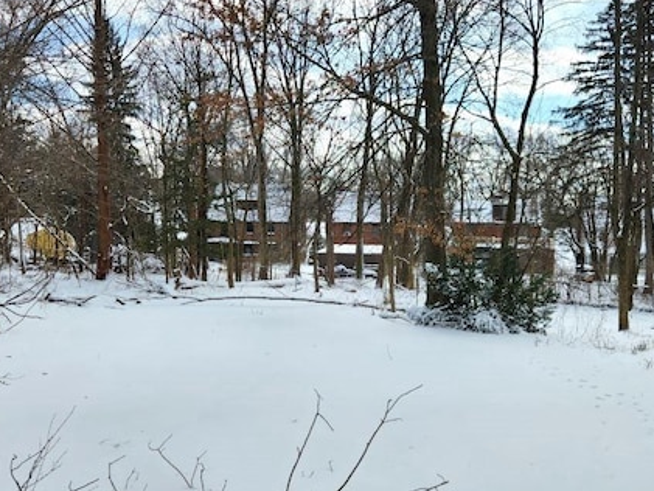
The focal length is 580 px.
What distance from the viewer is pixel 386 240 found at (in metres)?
11.9

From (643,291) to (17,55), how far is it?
2053 cm

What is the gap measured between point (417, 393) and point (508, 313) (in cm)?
402

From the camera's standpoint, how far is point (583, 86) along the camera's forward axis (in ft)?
72.7

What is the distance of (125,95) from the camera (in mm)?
15156

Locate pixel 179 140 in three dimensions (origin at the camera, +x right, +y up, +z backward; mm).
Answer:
(-4939, 3490, -19595)

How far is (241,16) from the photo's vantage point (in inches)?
365

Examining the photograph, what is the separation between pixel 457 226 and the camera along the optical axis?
28.9 ft

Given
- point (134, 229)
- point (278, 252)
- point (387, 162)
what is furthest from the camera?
point (278, 252)

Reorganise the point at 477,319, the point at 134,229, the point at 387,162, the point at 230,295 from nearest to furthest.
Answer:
the point at 477,319 → the point at 230,295 → the point at 387,162 → the point at 134,229

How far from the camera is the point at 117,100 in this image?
14.7m

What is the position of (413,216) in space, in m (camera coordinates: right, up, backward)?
(1.60, 0.52, -10.65)

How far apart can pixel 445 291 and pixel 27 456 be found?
6129 millimetres

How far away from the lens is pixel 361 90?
8223mm

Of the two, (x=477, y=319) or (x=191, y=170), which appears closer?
(x=477, y=319)

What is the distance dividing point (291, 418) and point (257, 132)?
598cm

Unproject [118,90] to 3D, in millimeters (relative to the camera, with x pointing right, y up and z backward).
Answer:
(-4697, 3473, -13273)

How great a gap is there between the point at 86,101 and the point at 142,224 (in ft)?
26.8

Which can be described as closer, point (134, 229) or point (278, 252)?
point (134, 229)

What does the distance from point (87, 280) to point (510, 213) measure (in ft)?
32.4

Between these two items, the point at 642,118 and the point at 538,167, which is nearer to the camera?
the point at 642,118

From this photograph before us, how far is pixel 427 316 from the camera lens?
843cm

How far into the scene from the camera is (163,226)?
1878 cm
